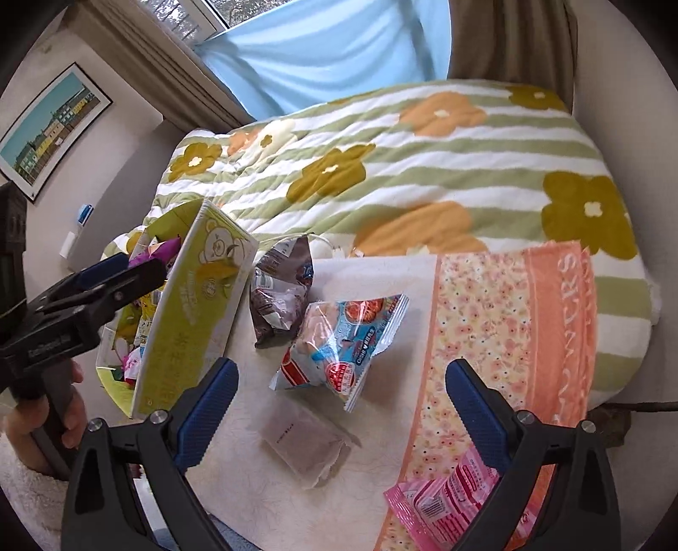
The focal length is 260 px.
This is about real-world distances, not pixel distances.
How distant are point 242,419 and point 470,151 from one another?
0.686m

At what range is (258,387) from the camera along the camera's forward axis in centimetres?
28.2

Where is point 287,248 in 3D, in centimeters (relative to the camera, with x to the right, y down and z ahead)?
(-5.2, -4.1, 25.5)

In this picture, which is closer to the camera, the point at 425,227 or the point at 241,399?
the point at 241,399

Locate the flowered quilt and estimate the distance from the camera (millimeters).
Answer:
(424, 170), 526 millimeters

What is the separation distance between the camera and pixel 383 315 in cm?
20.6

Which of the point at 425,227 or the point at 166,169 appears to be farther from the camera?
the point at 166,169

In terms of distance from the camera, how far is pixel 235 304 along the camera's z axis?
0.328 meters

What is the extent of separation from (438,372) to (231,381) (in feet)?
0.585

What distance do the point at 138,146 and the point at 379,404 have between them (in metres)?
1.614

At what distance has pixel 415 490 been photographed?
0.152m

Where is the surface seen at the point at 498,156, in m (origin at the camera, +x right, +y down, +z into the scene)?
(0.366, -0.306, 0.457)

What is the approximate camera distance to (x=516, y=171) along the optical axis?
16.65 inches

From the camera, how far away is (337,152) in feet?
2.269

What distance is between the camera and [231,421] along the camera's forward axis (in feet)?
0.917

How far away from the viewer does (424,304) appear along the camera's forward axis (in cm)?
24.4

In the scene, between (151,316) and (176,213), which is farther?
(176,213)

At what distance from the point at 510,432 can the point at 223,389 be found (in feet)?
0.351
